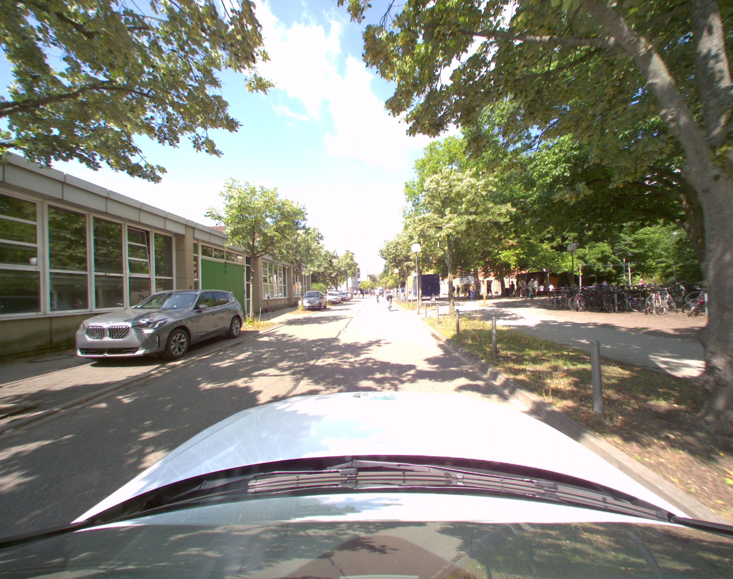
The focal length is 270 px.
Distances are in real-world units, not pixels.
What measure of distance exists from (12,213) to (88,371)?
16.1 ft

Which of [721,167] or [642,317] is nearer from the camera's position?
[721,167]

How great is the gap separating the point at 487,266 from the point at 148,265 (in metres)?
38.9

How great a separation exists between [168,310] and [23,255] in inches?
164

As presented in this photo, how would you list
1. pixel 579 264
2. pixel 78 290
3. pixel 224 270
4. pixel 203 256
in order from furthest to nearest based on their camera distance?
pixel 579 264 → pixel 224 270 → pixel 203 256 → pixel 78 290

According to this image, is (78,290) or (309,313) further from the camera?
(309,313)

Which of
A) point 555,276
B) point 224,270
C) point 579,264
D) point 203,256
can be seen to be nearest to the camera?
point 203,256

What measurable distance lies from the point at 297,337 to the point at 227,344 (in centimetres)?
211

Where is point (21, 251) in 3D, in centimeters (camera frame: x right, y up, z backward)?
(-937, 97, -734)

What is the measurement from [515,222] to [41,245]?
22016 mm

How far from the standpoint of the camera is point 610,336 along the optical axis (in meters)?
6.89

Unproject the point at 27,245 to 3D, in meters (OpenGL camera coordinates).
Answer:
(-8.87, 1.08, -7.07)

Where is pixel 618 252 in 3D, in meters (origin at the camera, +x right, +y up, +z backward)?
(27.77, 3.96, -30.86)

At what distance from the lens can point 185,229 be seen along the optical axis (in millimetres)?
12292

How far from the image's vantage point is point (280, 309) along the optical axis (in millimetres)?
24054

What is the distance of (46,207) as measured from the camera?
24.7 ft

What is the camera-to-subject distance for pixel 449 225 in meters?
9.50

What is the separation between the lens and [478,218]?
9.15 meters

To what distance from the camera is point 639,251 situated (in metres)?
25.9

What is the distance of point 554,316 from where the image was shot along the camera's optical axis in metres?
11.3

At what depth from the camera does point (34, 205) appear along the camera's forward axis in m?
7.38

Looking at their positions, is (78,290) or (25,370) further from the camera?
(78,290)

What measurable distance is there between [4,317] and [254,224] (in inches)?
284
